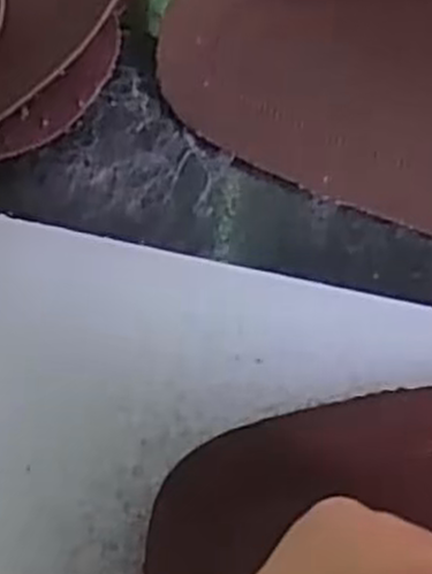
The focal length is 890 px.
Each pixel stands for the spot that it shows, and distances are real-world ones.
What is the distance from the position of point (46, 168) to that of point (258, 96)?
0.236ft

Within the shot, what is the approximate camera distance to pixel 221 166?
291mm

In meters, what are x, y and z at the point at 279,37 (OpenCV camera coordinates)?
(0.021, -0.082, 0.300)

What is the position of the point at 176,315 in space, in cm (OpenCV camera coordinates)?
(-1.1, 0.8, 24.6)

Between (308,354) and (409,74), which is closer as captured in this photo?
(308,354)

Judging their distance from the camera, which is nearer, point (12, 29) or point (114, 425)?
point (114, 425)

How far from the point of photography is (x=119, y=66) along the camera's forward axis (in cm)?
30.1

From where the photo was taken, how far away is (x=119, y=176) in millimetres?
292

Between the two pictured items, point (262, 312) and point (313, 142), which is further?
point (313, 142)

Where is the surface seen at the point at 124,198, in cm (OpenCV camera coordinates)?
(-2.9, -2.8, 29.0)

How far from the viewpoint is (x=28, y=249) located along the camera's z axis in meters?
0.25

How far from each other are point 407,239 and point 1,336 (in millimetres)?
127

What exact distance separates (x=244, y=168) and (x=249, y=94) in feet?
0.08

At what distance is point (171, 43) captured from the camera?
0.30 metres

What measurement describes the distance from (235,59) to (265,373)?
11.2cm

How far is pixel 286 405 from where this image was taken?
0.24 metres

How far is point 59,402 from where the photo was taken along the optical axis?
9.49 inches

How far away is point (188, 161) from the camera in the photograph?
292 mm

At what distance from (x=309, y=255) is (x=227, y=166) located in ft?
0.13

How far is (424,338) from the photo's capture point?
0.24m

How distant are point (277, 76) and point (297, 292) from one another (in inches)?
3.37
